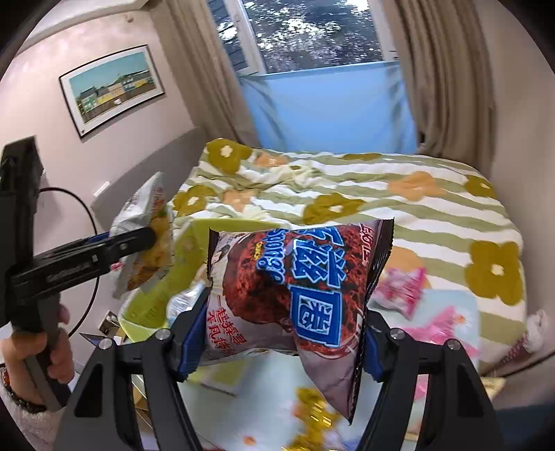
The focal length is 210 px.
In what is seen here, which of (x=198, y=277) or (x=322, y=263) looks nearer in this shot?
(x=322, y=263)

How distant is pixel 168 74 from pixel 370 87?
1486 millimetres

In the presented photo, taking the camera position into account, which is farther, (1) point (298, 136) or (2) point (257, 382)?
(1) point (298, 136)

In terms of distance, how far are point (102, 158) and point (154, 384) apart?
1.42 m

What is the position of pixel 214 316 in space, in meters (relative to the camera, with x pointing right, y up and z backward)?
(-0.029, -0.036, -0.089)

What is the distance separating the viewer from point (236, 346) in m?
0.09

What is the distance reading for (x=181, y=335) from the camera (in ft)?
0.24

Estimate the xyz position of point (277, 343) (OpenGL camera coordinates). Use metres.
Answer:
(0.000, -0.050, -0.090)

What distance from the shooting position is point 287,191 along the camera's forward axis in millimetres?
1041

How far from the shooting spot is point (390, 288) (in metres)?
0.31

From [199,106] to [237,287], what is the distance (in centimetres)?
173.8

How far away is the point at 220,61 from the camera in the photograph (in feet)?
3.31

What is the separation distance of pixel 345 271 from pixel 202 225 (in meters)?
0.44

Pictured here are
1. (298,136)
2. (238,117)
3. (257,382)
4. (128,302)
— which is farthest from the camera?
(298,136)

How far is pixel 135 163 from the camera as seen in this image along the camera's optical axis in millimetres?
1100

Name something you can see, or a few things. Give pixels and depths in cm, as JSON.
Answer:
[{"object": "brown bag", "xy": [295, 288], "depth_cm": 8.0}]

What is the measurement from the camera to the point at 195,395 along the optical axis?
28.8cm

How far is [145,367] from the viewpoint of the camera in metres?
0.05
